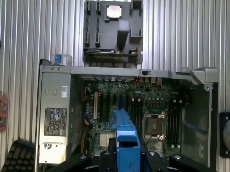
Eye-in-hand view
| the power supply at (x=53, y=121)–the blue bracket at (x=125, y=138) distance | 0.26 metres |
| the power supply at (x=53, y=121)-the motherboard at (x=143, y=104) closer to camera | The power supply |
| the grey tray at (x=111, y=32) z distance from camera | 0.49 metres |
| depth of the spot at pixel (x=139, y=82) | 0.47 metres |
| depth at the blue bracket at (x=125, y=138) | 0.11 metres |
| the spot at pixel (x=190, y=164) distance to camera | 0.09 metres |
